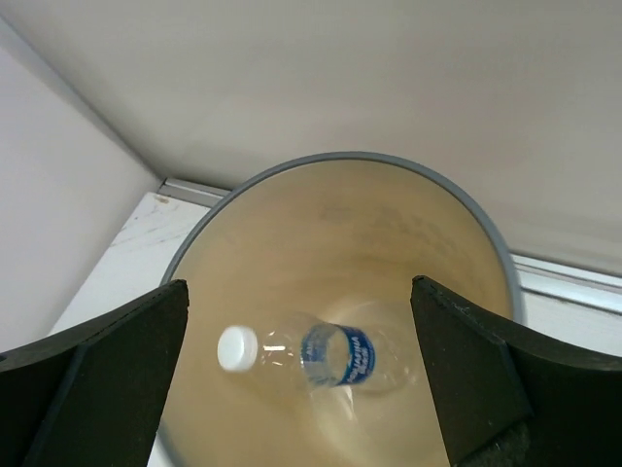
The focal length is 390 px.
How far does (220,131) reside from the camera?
1.724 ft

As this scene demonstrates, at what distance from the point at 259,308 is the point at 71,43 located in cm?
44.7

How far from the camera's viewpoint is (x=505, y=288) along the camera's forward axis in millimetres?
199

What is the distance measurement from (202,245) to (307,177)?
9.8 cm

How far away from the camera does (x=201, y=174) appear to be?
2.255ft

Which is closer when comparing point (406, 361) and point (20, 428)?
point (20, 428)

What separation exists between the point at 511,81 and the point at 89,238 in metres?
0.708

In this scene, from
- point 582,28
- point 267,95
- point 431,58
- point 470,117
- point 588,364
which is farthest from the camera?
point 267,95

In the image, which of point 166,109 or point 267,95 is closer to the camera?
point 267,95

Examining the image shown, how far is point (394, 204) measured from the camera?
0.304m

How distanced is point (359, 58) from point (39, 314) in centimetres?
67.1

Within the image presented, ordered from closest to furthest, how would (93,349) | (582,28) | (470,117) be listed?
(93,349)
(582,28)
(470,117)

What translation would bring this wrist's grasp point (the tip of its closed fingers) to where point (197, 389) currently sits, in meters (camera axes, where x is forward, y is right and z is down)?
(0.121, -0.076, 0.089)

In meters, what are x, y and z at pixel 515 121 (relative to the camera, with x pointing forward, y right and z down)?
(0.296, 0.158, -0.089)

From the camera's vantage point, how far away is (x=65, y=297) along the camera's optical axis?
68.2cm

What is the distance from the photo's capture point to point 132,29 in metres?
0.416

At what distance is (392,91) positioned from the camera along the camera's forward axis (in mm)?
327

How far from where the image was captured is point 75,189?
0.664 metres

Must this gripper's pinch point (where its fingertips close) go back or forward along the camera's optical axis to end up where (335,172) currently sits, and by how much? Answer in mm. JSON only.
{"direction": "forward", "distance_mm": 145}

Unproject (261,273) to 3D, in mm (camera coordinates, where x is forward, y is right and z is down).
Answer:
(345, -46, 34)

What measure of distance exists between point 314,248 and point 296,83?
0.161m

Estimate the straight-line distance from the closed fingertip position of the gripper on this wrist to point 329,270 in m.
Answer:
0.261

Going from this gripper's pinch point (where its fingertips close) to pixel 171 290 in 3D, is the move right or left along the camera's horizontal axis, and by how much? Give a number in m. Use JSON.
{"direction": "left", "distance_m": 0.043}

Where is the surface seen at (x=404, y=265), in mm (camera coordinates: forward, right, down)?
(384, 92, 29)

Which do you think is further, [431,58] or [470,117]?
[470,117]

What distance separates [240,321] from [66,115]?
53.5 centimetres

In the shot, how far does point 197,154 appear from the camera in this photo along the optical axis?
622mm
